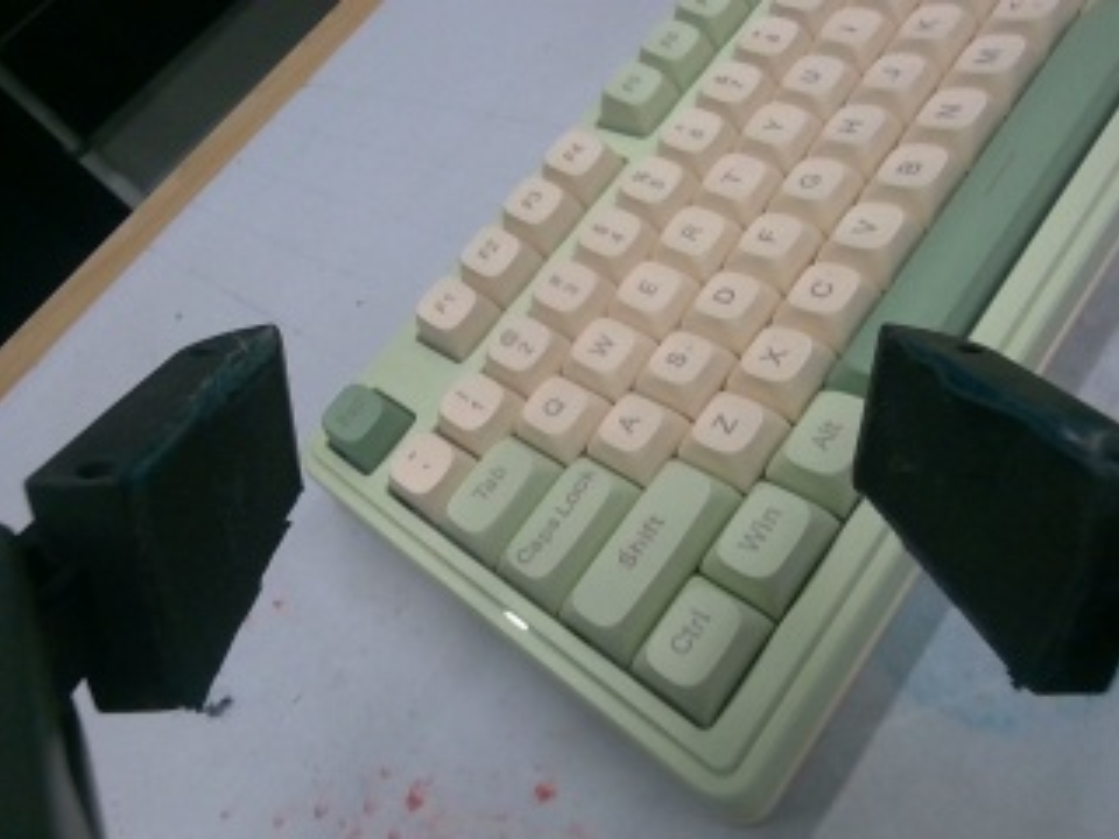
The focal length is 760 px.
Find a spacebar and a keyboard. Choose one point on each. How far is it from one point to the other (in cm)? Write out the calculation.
Spacebar: at (942, 288), depth ≈ 15.5 cm
Keyboard: at (844, 166), depth ≈ 18.0 cm
Offset in the image plane ≈ 3.5 cm
Depth offset = 18.0 - 15.5 = 2.5 cm
Distance = √(offset in the image plane² + depth offset²) = √(3.5² + 2.5²) = 4.3 cm
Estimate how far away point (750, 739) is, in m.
0.13
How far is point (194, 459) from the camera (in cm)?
7.8
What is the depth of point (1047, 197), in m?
0.16
